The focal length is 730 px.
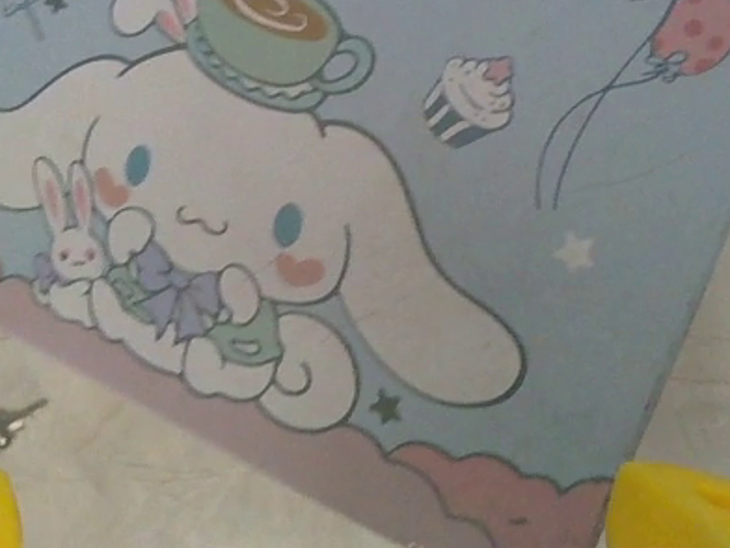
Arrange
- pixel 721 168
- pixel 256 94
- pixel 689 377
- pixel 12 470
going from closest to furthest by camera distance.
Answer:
pixel 721 168 → pixel 256 94 → pixel 689 377 → pixel 12 470

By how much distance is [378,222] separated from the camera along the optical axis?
0.13m

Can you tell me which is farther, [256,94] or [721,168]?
[256,94]

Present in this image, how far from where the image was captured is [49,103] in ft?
0.48

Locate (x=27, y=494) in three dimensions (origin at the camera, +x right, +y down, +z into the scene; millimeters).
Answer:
(-117, 77, 249)

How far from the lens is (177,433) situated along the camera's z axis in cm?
22.9

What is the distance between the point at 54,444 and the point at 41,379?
23 millimetres

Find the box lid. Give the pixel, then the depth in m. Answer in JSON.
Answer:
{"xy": [364, 131], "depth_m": 0.127}

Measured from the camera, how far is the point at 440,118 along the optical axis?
123 millimetres

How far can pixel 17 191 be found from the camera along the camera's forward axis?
0.492 ft

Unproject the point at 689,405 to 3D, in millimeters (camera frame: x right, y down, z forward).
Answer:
(78, 31, 186)

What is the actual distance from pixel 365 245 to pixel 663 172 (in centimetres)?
4.8

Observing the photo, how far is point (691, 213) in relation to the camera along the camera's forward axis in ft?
0.37

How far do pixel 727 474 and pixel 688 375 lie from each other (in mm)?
25

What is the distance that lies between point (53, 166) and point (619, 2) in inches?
4.37

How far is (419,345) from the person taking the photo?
5.02 inches

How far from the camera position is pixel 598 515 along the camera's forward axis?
12.1cm
